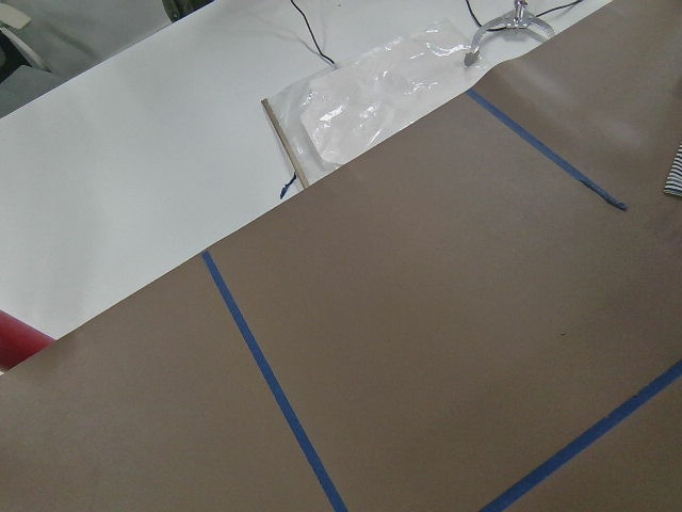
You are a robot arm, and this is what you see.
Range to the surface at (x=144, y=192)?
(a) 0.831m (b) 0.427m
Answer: a
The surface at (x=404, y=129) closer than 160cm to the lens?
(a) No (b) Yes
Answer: b
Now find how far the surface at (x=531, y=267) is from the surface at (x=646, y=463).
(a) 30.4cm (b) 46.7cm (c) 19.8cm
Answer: c
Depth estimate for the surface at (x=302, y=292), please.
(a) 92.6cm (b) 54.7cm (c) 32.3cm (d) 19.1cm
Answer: b
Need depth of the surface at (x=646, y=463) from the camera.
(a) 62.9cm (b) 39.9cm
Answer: b
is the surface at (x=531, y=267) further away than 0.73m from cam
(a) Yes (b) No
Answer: b
